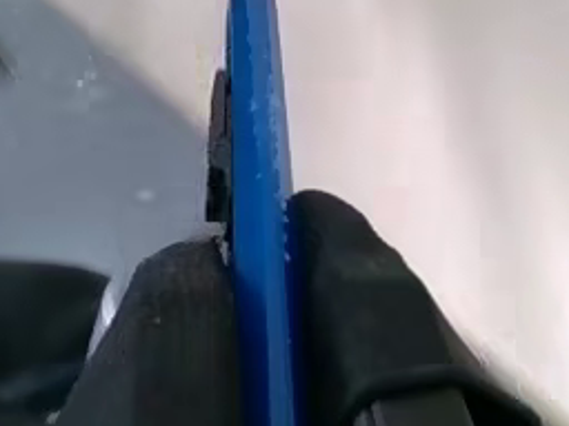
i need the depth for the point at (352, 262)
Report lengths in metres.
I'd say 0.075 m.
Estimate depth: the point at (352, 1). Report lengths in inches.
8.7 in or so.
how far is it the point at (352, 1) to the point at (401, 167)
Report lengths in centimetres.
approx 4.5 cm
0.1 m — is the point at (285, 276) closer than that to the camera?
yes
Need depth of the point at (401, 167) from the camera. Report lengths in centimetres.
Maybe 21.1 cm.
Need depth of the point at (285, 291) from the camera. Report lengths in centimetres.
Maybe 7.6 cm.
